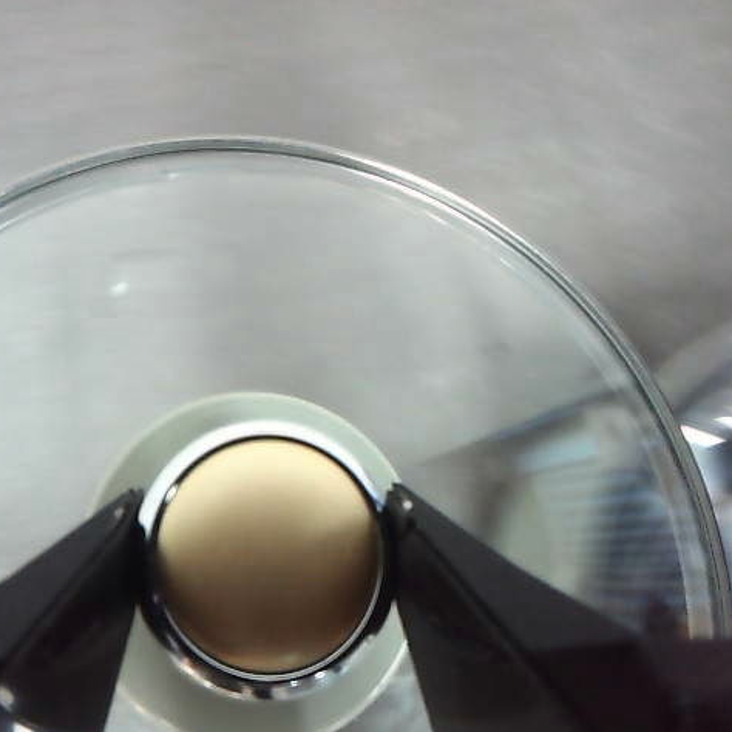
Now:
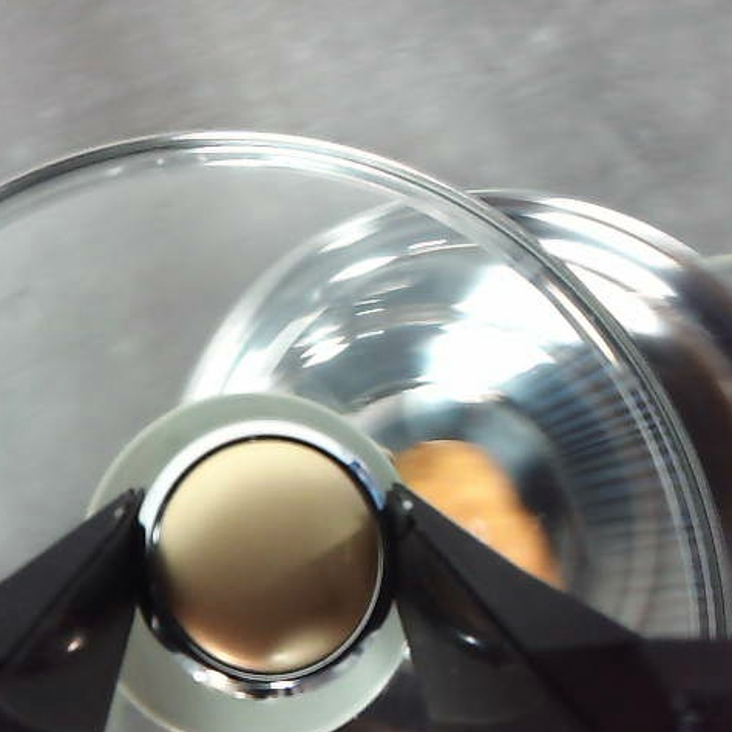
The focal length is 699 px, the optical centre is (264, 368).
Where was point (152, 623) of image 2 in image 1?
moved
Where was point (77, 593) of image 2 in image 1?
on the gripper
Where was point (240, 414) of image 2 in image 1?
moved
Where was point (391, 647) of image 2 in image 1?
moved
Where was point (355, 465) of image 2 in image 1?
moved
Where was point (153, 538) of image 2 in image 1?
moved
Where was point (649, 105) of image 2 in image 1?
out of view
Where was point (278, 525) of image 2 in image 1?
moved
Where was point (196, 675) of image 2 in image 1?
moved
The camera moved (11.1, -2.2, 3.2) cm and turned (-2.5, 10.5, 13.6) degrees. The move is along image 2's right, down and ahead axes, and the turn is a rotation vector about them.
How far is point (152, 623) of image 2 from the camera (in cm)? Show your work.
In image 1: it moved, so can't triangulate
Depth by eye ≈ 11.4 cm
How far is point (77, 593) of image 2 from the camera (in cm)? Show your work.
In image 1: it moves with the camera, so can't triangulate
Depth by eye ≈ 9.3 cm
